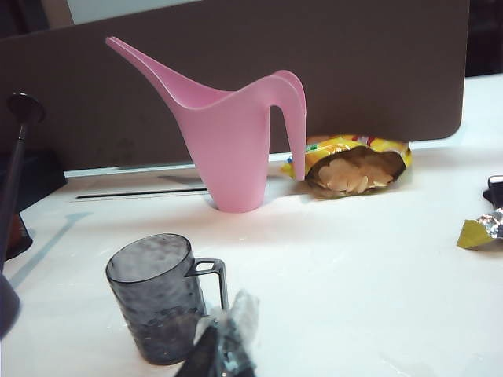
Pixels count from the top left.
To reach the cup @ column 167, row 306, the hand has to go left.
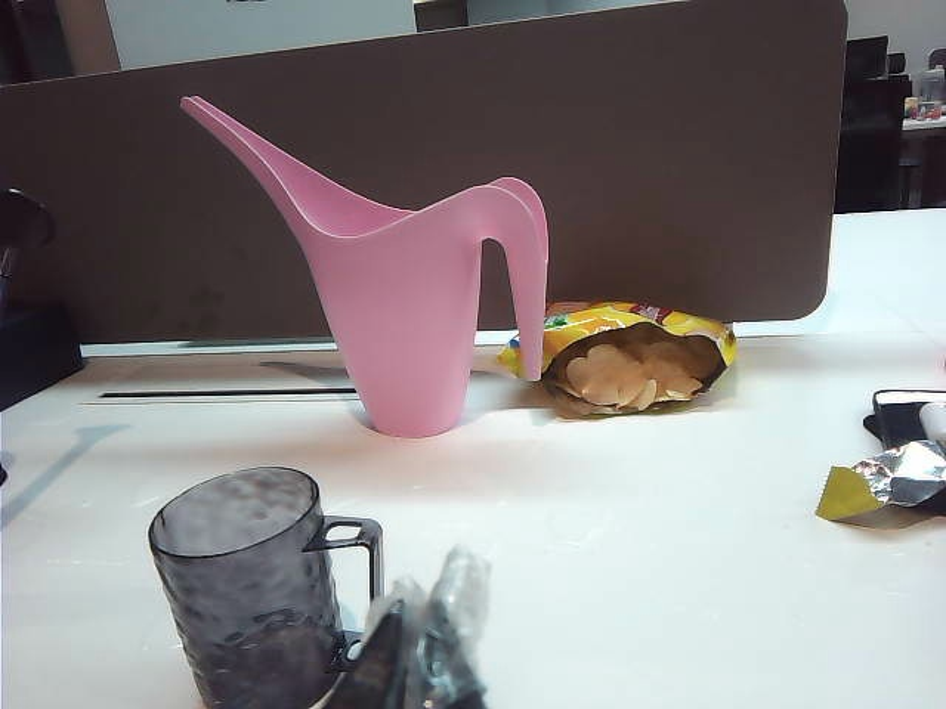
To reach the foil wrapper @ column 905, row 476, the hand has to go right.
